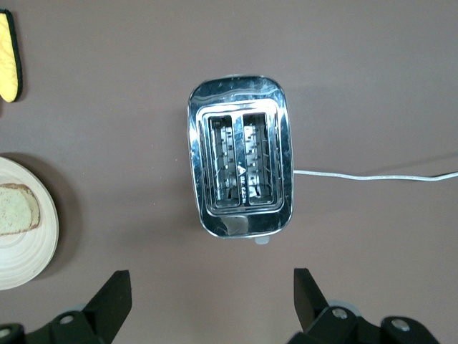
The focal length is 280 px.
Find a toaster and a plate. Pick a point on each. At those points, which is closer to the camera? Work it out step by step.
Toaster: at (240, 155), depth ≈ 42.4 cm
Plate: at (21, 243), depth ≈ 61.9 cm
Compare the depths: 42.4 < 61.9
Answer: toaster
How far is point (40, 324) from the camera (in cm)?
65.9
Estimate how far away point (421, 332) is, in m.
0.09
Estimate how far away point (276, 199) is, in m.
0.43
